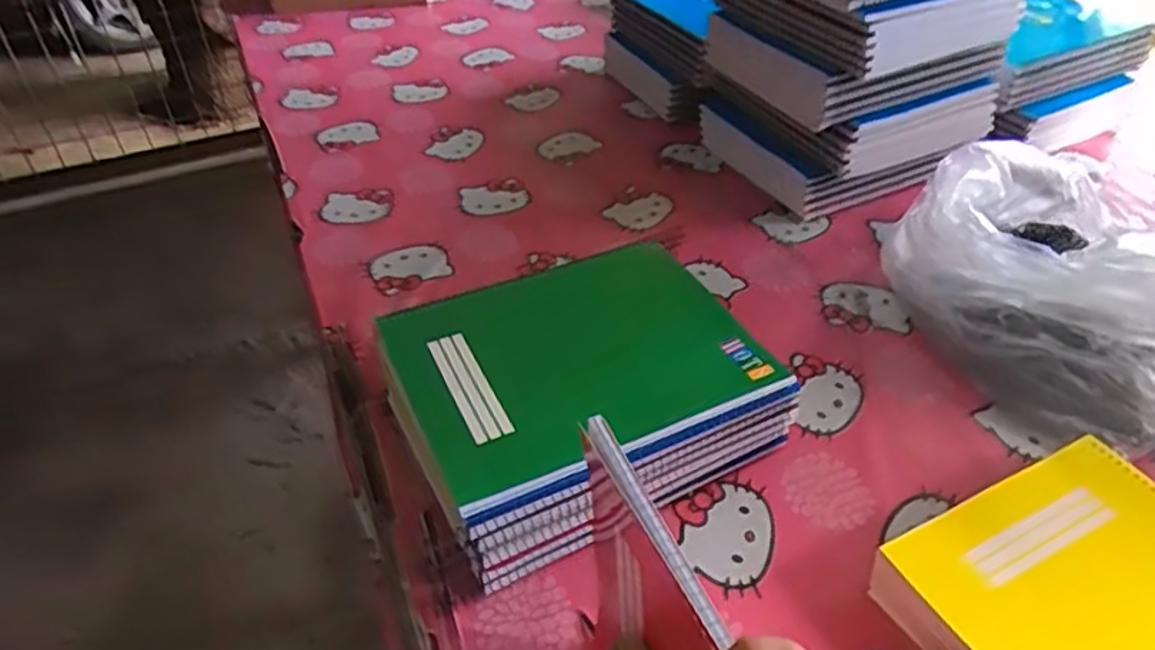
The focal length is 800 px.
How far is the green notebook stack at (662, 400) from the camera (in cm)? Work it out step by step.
Edges: (454, 534), (788, 368)
True size: about 28.3 cm
Size in pixels = sqrt((788 - 454)^2 + (534 - 368)^2) = 373 px
Depth = focal length * true size / size in pixels = 800 * 28.3 / 373 = 60.7 cm
